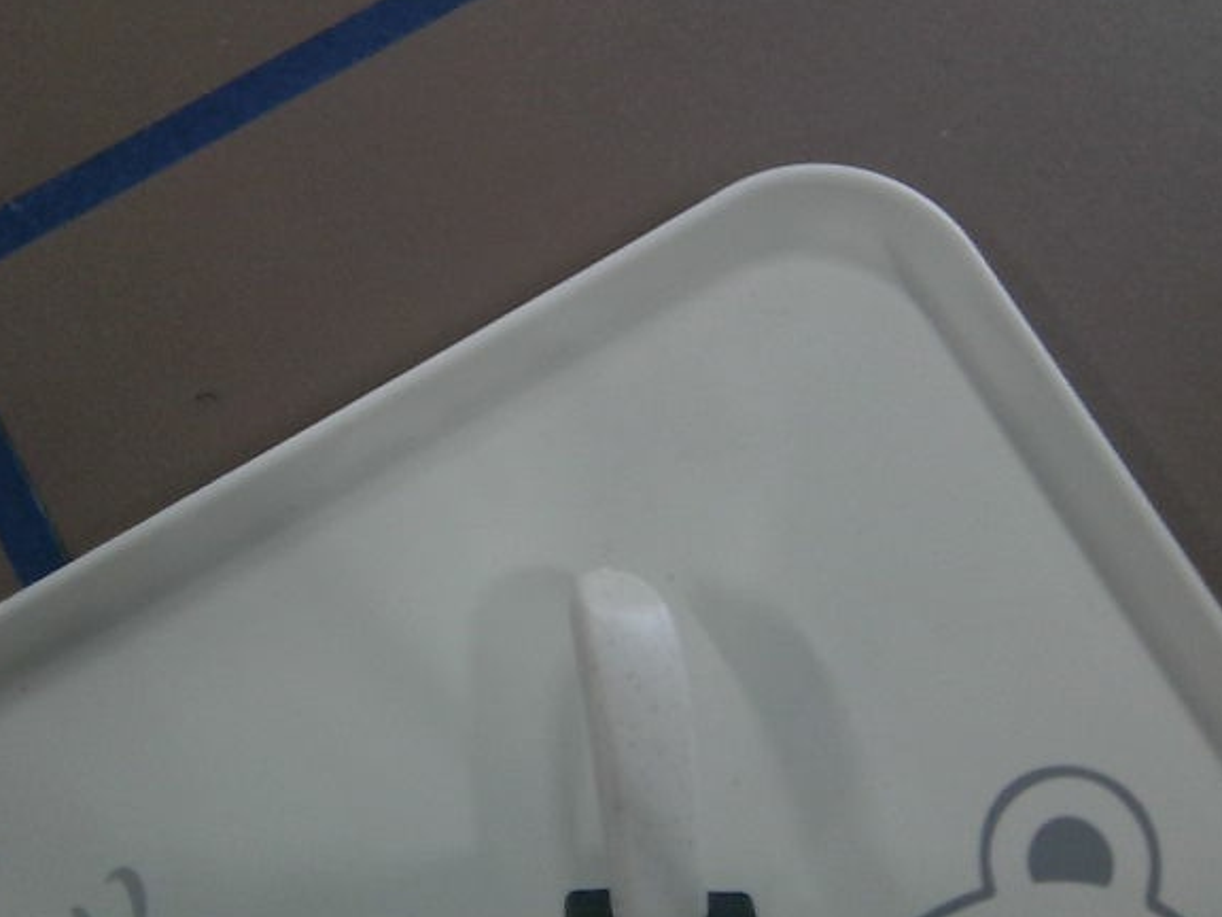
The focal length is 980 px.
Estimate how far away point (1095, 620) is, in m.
0.18
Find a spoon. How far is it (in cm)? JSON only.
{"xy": [635, 746], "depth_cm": 15.6}
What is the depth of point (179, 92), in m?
0.20
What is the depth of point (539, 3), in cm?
20.8
